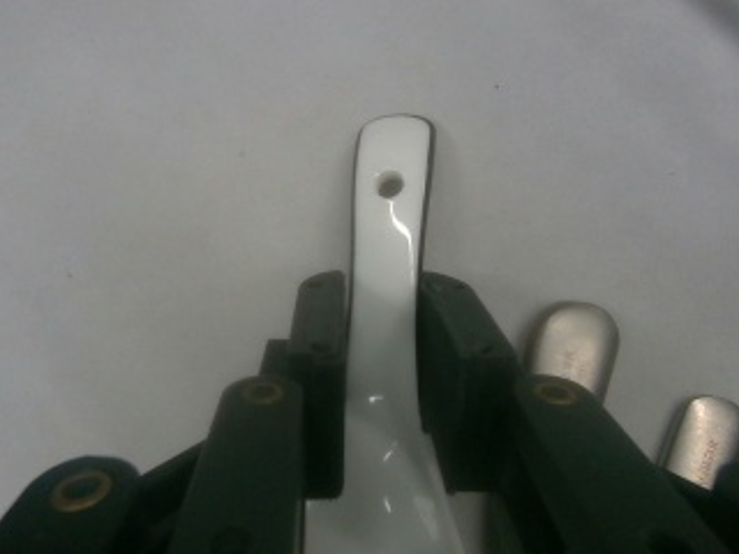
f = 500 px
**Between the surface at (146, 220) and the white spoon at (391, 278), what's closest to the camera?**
white spoon at (391, 278)

